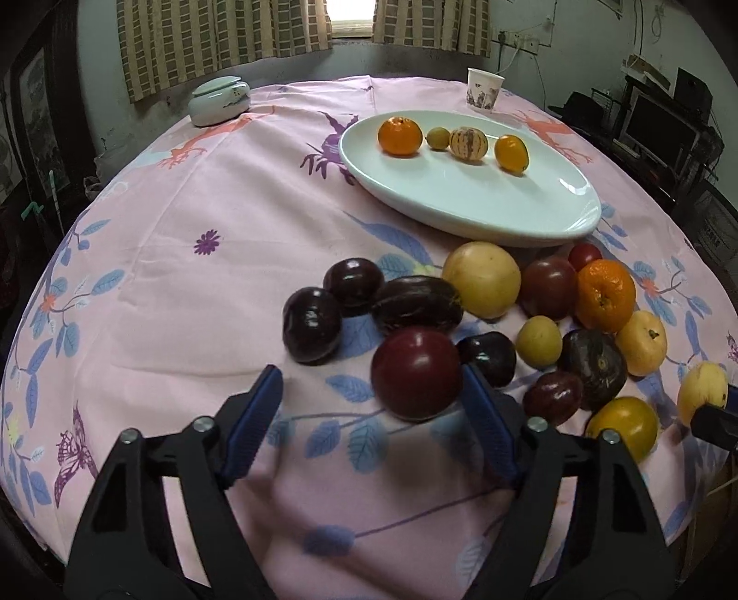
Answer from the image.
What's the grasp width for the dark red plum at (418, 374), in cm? 3.6 centimetres
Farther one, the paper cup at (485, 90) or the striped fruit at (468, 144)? the paper cup
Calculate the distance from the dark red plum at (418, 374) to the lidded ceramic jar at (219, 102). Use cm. 57.7 centimetres
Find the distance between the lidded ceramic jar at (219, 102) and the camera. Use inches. 15.5 inches
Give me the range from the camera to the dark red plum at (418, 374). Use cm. 9.7 centimetres
